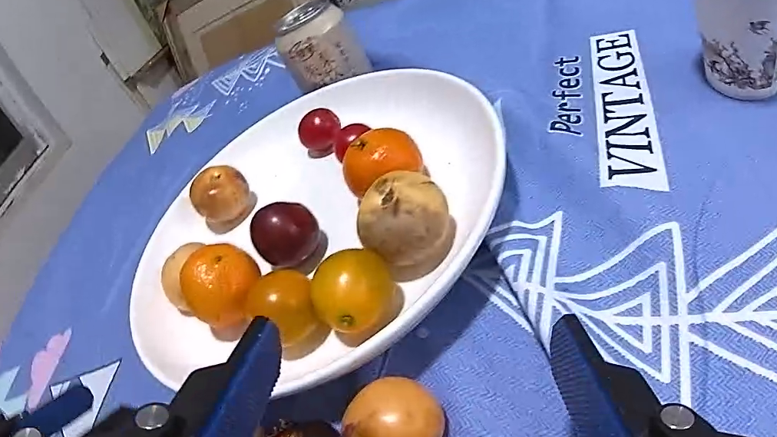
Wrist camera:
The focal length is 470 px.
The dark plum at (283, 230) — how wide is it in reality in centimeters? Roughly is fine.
approximately 4 cm
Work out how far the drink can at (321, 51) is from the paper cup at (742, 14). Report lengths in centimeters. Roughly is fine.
approximately 29 cm
